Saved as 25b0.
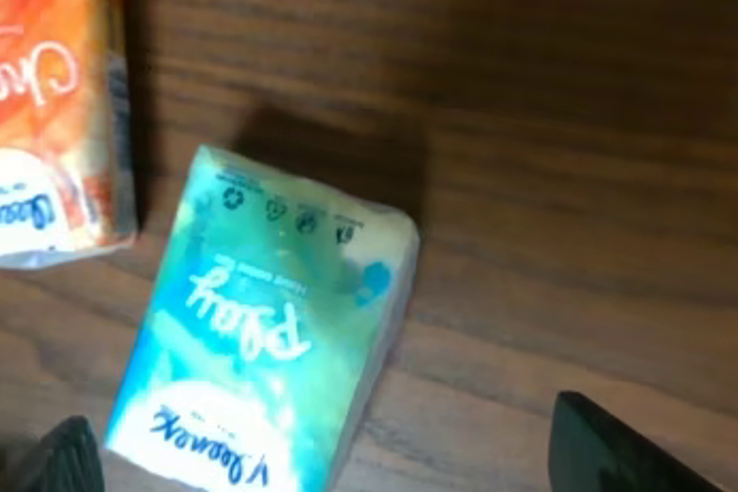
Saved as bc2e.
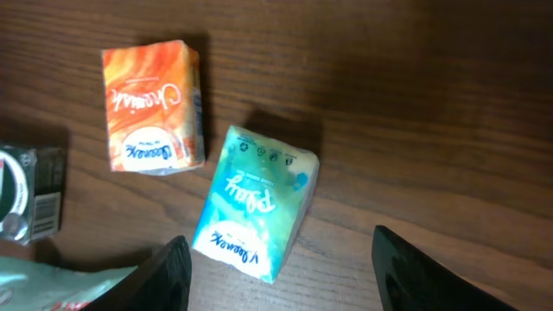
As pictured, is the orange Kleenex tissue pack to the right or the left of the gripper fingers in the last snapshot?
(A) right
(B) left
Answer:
B
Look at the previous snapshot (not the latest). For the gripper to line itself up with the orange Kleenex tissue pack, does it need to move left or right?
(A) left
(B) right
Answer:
A
